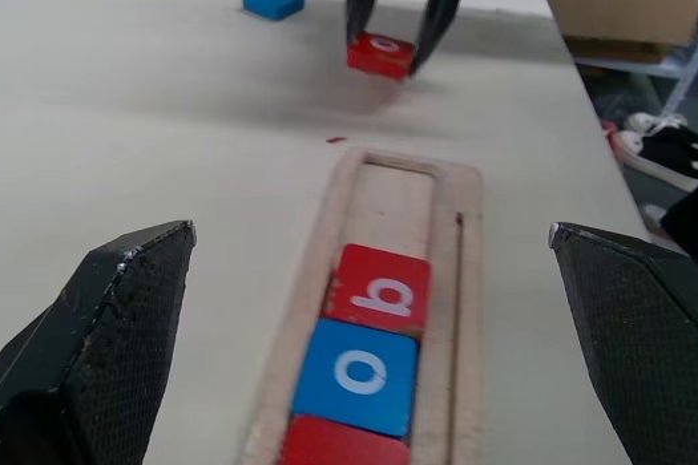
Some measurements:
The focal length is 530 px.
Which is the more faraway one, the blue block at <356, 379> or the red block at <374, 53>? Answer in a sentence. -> Given the blue block at <356, 379> and the red block at <374, 53>, the farther one from the lens is the red block.
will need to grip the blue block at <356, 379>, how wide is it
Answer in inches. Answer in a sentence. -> The true width of the blue block at <356, 379> is 1.2 in.
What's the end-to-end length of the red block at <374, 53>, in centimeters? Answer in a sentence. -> Measured end to end, the red block at <374, 53> is approximately 3.4 cm.
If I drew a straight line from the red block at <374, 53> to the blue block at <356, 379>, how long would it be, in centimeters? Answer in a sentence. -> Measured in 3D, the distance from the red block at <374, 53> to the blue block at <356, 379> is 18.2 cm.
